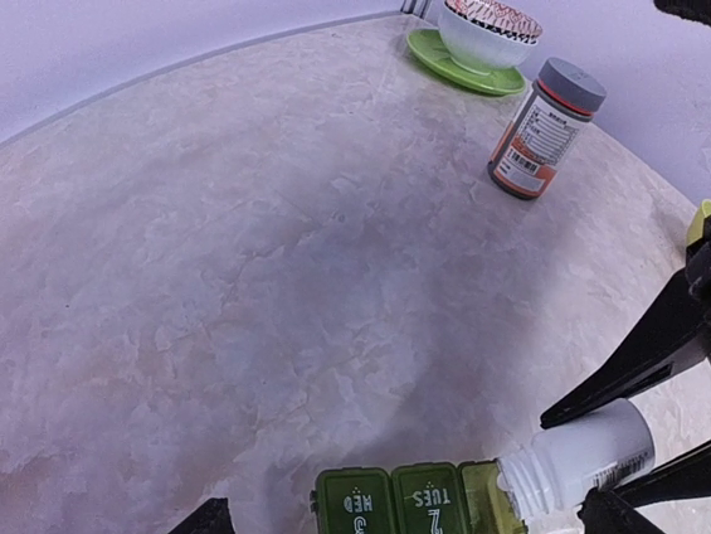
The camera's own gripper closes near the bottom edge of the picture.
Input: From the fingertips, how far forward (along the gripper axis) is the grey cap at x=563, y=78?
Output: 24.5 cm
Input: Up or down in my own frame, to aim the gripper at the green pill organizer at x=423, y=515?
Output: down
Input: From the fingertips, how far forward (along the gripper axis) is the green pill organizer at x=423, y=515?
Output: 4.4 cm
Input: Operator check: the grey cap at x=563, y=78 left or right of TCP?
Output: right
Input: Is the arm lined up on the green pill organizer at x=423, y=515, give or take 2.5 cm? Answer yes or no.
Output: no
